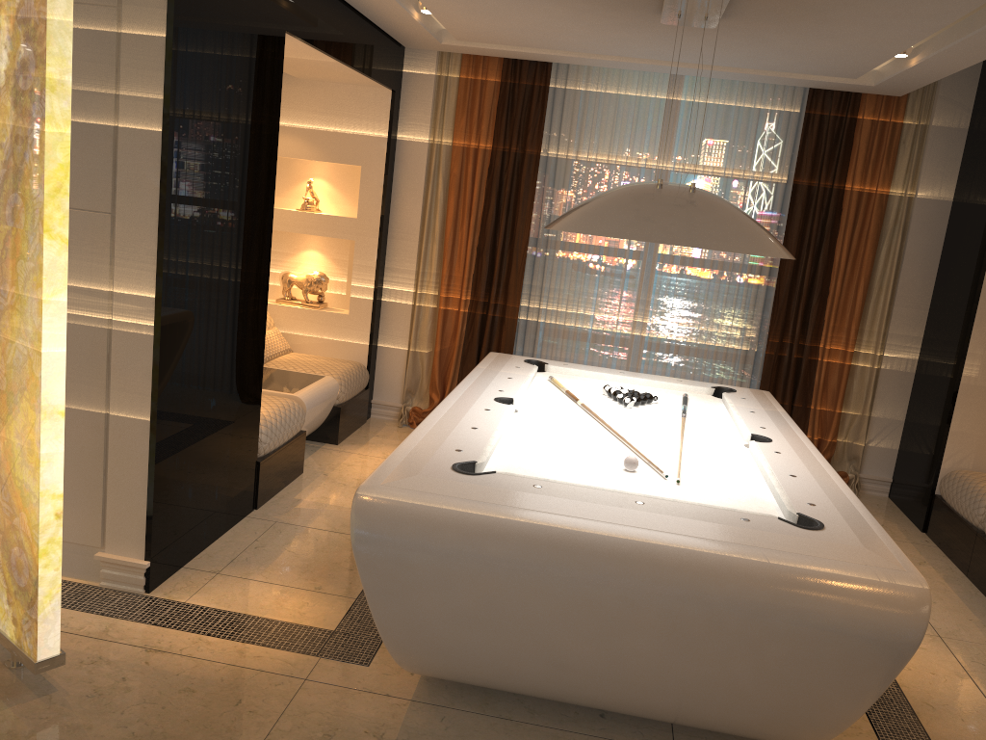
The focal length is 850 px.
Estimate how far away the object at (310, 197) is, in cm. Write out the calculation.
Endpoints: (309, 178), (309, 212)
Actual size ≈ 24.6 cm
Size in pixels = 212 - 178 = 34 px
Distance from the camera = focal length * actual size / size in pixels = 850 * 24.6 / 34 = 615.0 cm
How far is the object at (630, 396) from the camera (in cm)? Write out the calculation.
Endpoints: (603, 389), (657, 399)
Actual size ≈ 27.8 cm
Size in pixels = sqrt((657 - 603)^2 + (399 - 389)^2) = 55 px
Distance from the camera = focal length * actual size / size in pixels = 850 * 27.8 / 55 = 429.6 cm
